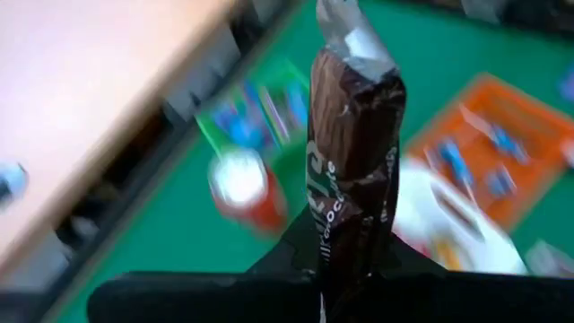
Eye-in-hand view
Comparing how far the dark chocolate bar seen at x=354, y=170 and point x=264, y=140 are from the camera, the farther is point x=264, y=140.
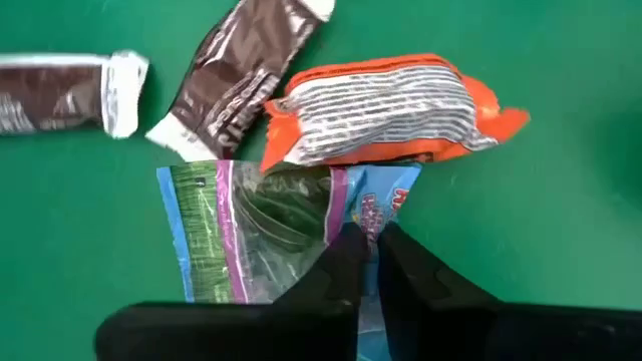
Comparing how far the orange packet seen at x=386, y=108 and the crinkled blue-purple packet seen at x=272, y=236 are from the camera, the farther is the crinkled blue-purple packet.
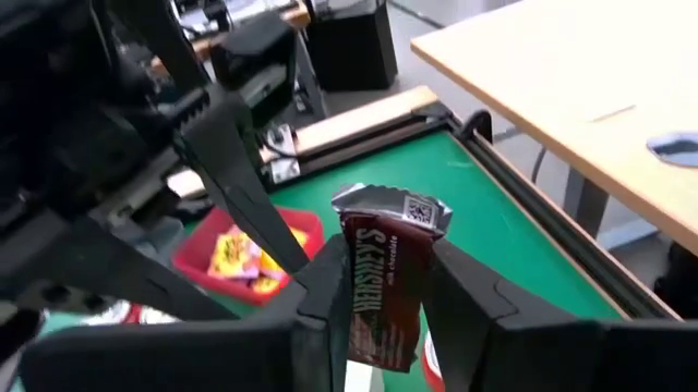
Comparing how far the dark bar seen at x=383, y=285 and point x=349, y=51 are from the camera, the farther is point x=349, y=51.
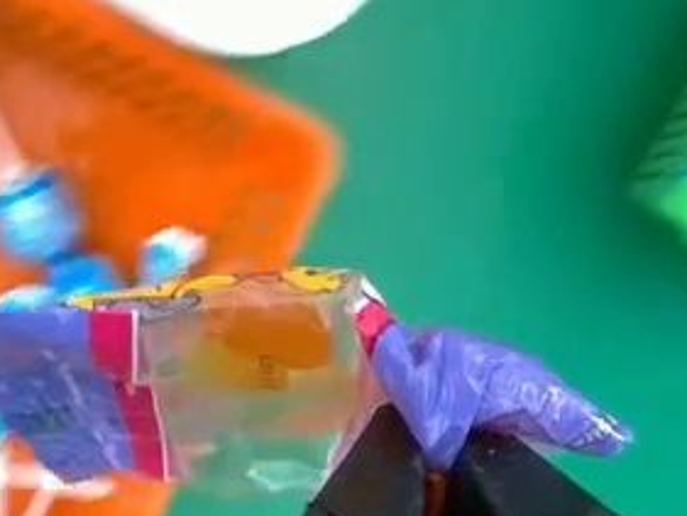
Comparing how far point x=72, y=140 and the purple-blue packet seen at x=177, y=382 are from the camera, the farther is point x=72, y=140.
